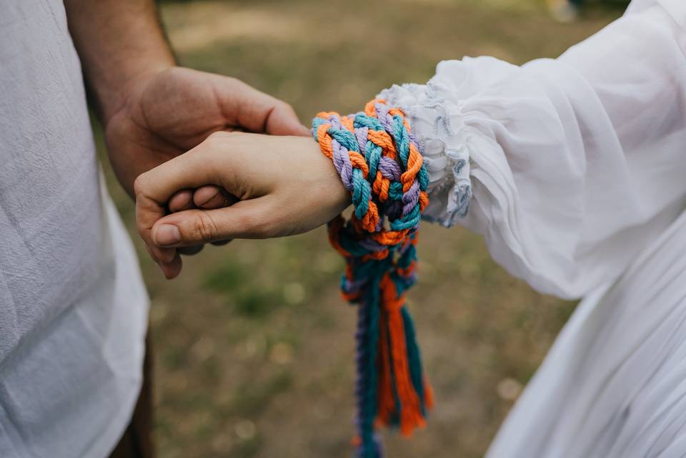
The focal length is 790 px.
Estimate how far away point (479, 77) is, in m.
0.437
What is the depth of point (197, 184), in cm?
40.2
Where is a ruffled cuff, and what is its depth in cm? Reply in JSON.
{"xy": [437, 148], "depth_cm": 41.7}
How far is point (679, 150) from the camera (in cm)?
42.4
